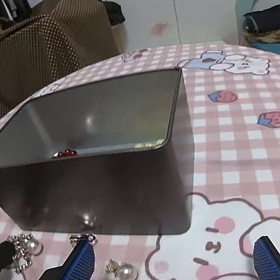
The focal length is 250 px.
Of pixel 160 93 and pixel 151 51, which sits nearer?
pixel 160 93

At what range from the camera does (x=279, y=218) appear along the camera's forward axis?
13.1 cm

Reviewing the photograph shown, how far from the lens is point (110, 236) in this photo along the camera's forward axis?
0.157 m

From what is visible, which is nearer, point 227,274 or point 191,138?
point 227,274

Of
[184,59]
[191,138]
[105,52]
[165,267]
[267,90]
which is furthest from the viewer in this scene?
[105,52]

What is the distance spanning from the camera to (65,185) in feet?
0.436

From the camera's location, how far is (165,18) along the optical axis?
1435mm

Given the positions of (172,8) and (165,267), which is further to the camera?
(172,8)

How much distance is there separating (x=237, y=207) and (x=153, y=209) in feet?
0.189

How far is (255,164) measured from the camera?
0.563ft

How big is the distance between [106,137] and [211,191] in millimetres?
111

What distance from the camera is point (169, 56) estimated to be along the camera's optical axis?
41.3cm

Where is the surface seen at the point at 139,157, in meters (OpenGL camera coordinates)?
(0.000, -0.008, -0.111)

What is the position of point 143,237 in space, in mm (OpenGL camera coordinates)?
(1, -62, -150)

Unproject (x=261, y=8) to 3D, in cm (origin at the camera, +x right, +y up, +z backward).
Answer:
(72.6, 87.8, -130.5)

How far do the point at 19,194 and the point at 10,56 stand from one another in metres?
0.879

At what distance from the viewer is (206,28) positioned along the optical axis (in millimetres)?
1454

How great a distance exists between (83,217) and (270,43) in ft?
4.611

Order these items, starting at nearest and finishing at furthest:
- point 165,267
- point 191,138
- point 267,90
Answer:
point 165,267 < point 191,138 < point 267,90

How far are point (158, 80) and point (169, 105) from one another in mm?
23

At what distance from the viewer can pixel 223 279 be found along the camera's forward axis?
11.2 centimetres

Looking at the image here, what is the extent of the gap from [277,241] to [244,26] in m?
1.514

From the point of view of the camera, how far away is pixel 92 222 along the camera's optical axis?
0.152 m
